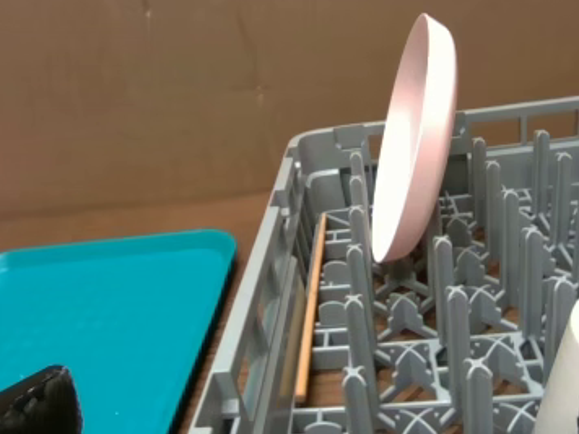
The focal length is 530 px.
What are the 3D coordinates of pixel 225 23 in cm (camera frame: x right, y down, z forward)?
(-6.8, -20.8, 56.8)

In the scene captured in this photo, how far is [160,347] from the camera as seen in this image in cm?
41.9

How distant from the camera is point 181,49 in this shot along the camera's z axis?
587 millimetres

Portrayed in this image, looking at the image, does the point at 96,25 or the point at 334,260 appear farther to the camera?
the point at 96,25

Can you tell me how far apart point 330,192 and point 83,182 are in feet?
1.133

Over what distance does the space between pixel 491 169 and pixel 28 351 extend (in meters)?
0.401

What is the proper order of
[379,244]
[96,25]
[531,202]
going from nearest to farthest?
[379,244] < [531,202] < [96,25]

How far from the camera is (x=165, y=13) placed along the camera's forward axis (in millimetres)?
572

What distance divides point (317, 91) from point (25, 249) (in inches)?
14.14

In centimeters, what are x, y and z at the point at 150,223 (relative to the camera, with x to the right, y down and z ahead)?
(-16.3, 0.7, 63.8)

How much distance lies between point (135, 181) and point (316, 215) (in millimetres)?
272

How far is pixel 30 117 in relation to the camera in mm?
656

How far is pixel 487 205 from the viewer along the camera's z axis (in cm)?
41.8

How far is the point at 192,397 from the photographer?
1.199 feet

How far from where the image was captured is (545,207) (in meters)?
0.451

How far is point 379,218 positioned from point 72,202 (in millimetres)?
440

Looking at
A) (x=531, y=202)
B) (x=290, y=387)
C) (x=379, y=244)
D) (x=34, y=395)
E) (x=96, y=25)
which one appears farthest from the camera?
(x=96, y=25)

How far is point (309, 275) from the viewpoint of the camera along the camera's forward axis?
16.98 inches

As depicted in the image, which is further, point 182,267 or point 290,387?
point 182,267

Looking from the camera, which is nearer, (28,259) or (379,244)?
(379,244)

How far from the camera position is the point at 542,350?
0.320 m

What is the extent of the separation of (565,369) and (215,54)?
0.490 metres

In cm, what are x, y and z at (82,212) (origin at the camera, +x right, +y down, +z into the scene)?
(-26.9, -0.7, 70.9)
